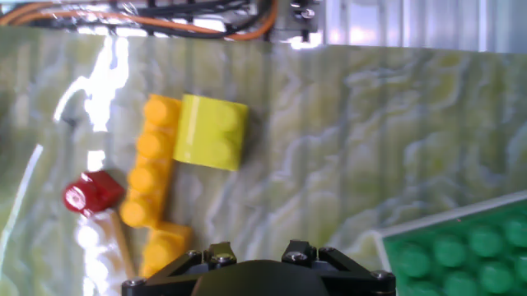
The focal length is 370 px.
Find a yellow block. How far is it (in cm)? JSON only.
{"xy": [212, 122], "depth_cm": 33.3}
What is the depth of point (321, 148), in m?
0.38
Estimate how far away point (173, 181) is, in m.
0.38
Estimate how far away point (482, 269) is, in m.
0.32
